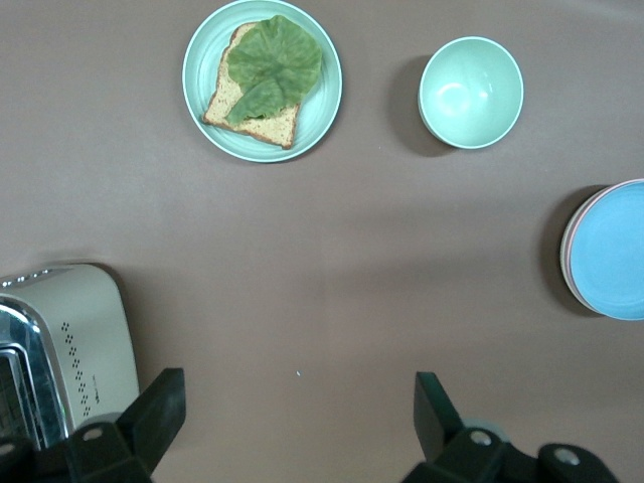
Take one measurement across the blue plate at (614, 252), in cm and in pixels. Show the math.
Real span: about 18.5 cm
Edges: (606, 189), (606, 314)
Span in the image = 314 - 189 = 125 px
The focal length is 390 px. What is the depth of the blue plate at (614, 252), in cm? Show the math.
Distance from the camera = focal length * real span / span in the image = 390 * 18.5 / 125 = 57.7 cm
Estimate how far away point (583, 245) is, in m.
0.562
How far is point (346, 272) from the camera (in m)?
0.550
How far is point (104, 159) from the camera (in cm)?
50.2
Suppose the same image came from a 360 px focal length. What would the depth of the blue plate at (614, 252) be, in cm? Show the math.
Distance from the camera = focal length * real span / span in the image = 360 * 18.5 / 125 = 53.3 cm
